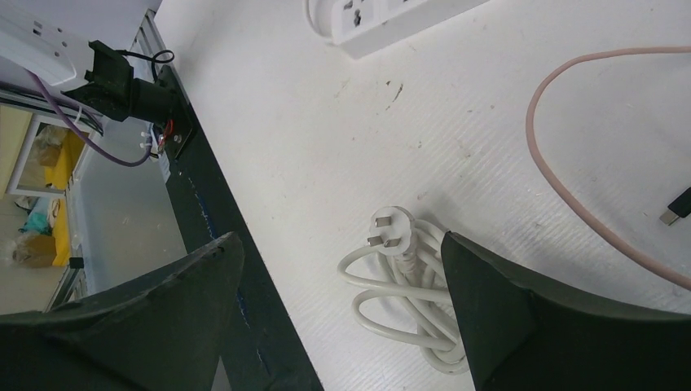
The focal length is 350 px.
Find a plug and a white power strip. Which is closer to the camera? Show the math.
Plug: at (392, 221), depth ≈ 24.4 cm
White power strip: at (372, 24), depth ≈ 30.0 cm
Compare the depths: 24.4 < 30.0
Closer: plug
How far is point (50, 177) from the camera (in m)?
2.443
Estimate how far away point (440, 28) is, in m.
0.296
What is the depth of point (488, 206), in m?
0.252
